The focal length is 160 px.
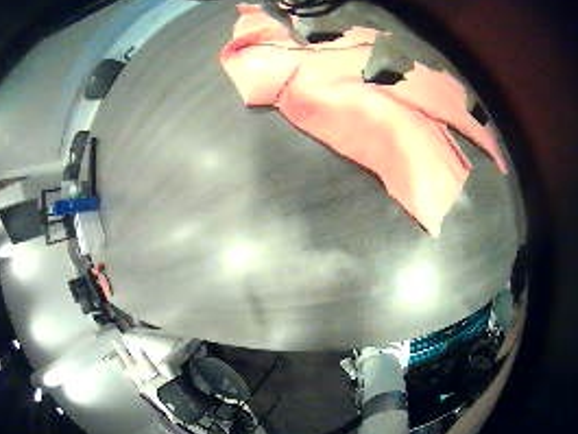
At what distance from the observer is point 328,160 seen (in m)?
0.229

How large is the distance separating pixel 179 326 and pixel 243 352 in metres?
1.277

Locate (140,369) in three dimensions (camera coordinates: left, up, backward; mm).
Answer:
(1881, -1974, -898)

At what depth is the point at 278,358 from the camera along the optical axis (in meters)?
1.066

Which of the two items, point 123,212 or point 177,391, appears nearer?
point 123,212

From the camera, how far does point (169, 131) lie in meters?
0.293

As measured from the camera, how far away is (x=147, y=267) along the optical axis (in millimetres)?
339

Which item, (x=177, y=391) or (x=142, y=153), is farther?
(x=177, y=391)

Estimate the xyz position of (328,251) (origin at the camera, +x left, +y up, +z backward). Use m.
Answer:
(-0.056, -0.047, -0.232)

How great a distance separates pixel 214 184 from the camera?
27.0 centimetres

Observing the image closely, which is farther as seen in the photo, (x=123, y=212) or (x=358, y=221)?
(x=123, y=212)

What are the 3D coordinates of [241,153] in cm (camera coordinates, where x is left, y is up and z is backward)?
(7.1, 10.5, -25.7)

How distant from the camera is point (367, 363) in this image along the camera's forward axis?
260 millimetres

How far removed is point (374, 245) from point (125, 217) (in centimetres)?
63.7

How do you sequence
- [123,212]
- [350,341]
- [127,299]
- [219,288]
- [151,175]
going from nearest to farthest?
1. [350,341]
2. [219,288]
3. [151,175]
4. [123,212]
5. [127,299]

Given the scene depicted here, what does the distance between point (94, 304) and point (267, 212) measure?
4.641 m

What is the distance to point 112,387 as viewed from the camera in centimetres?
64.5

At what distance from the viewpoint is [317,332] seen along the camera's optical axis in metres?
0.234

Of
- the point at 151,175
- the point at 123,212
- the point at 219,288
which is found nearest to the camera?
the point at 219,288

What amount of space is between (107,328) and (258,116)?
5045 mm

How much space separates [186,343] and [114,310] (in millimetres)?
3129

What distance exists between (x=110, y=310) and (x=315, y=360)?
457.6 cm

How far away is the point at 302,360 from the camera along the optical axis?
1.031 m
